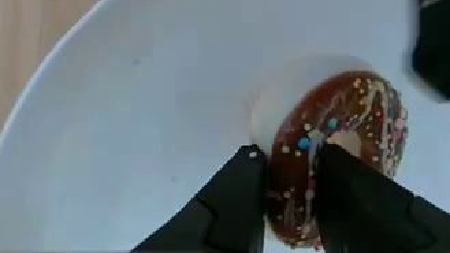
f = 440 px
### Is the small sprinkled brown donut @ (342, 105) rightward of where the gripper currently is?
yep

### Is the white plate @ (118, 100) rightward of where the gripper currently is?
nope

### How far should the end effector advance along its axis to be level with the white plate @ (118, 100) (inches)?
0.7in

